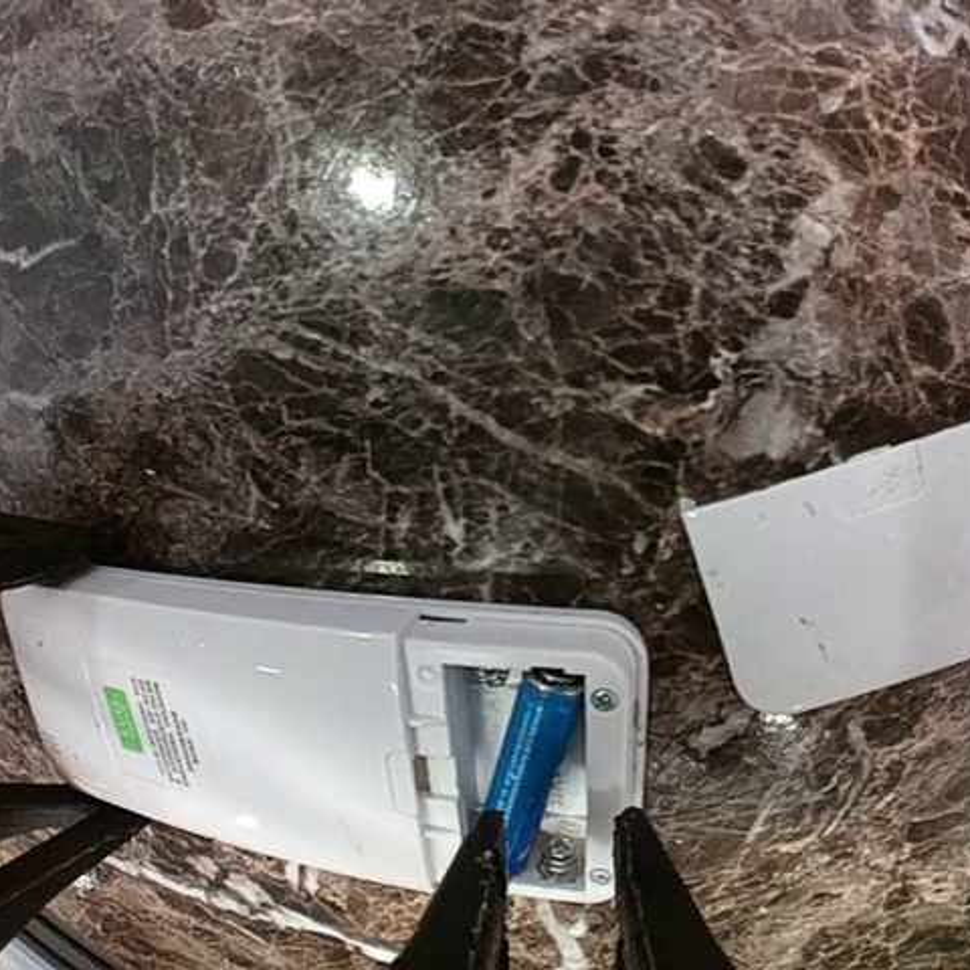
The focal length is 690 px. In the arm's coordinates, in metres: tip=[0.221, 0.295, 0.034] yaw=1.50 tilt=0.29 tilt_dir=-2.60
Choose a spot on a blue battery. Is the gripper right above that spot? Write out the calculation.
Blue battery: at (546, 708)
Going straight down, the gripper lands at: (574, 783)
Offset right in the image ≈ -0.004 m
Offset up in the image ≈ 0.018 m
Image right, in the arm's axes = (cos(yaw), sin(yaw)) = (cos(1.50), sin(1.50)) = (0.071, 0.997)
Image up, in the arm's axes = (-sin(yaw), cos(yaw)) = (-0.997, 0.071)
Move = offset right × image right + offset up × image up = -0.004 × (0.071, 0.997) + 0.018 × (-0.997, 0.071) = (-0.018, -0.003) m
Target = tip + move = (0.221, 0.295) + (-0.018, -0.003) = (0.203, 0.292) m
Distance to move = √((-0.018)² + (-0.003)²) = 0.018 m
Lined up (within 0.02 m)? 0.018 < 0.02, so yes
